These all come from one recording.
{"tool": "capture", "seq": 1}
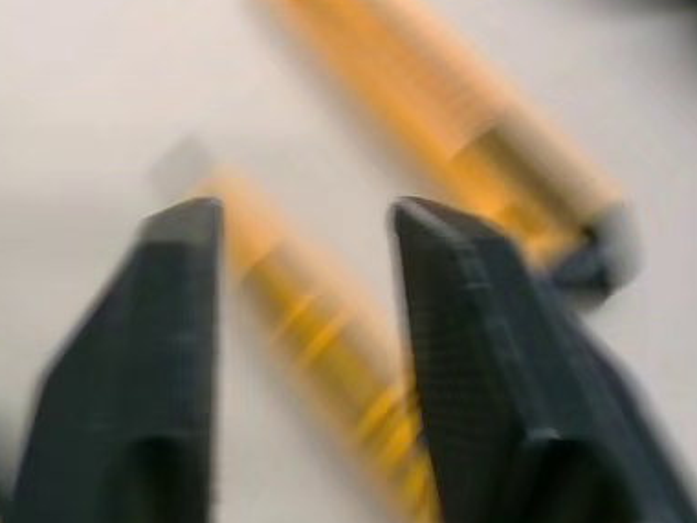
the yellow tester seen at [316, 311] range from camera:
184 millimeters
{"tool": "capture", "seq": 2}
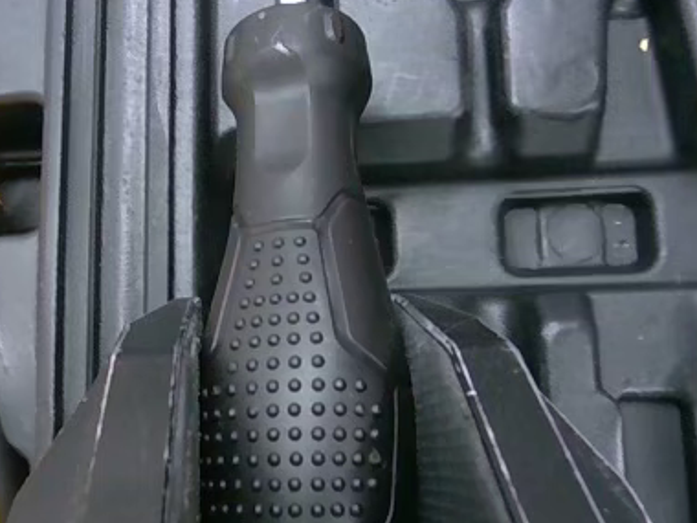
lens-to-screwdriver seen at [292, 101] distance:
89 millimeters
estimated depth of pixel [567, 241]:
119 millimeters
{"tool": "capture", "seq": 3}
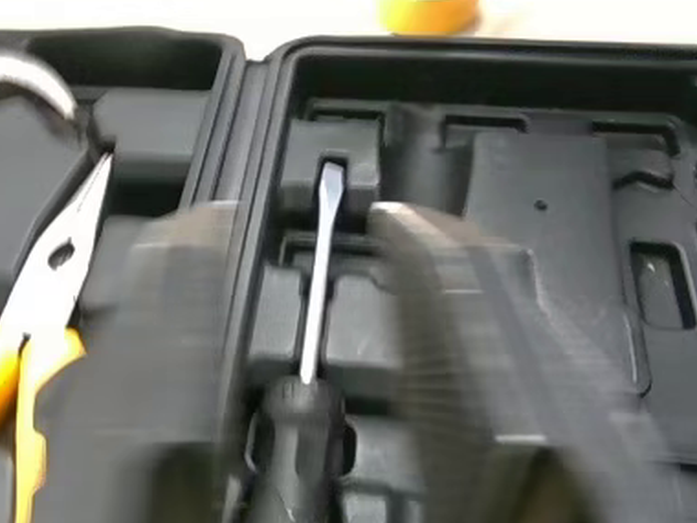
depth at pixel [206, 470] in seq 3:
62 millimeters
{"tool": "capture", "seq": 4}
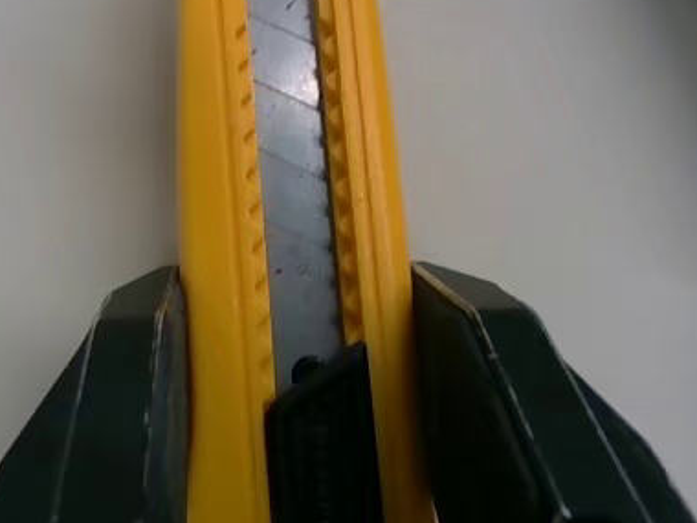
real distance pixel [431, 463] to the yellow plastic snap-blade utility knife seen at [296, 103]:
49 millimeters
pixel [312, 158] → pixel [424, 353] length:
30 millimeters
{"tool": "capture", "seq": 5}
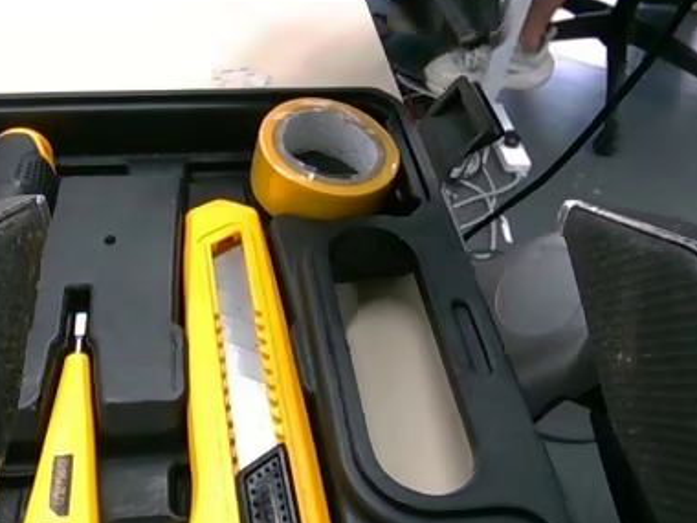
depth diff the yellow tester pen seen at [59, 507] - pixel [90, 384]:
-26 millimeters
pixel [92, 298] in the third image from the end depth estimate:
184 millimeters
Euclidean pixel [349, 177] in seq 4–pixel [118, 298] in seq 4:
33 millimeters
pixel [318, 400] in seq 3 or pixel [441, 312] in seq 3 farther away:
pixel [318, 400] in seq 3
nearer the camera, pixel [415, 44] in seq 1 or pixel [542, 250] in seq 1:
pixel [542, 250] in seq 1
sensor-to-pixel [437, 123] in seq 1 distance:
223 millimeters
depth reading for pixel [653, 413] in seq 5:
82 millimeters
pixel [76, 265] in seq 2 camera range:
103 millimeters
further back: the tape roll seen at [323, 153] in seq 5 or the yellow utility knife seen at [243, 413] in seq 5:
the tape roll
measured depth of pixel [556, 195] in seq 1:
204 millimeters
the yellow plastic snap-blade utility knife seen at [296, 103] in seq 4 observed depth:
98 millimeters
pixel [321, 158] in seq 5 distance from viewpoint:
247 millimeters
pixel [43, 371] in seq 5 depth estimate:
181 millimeters
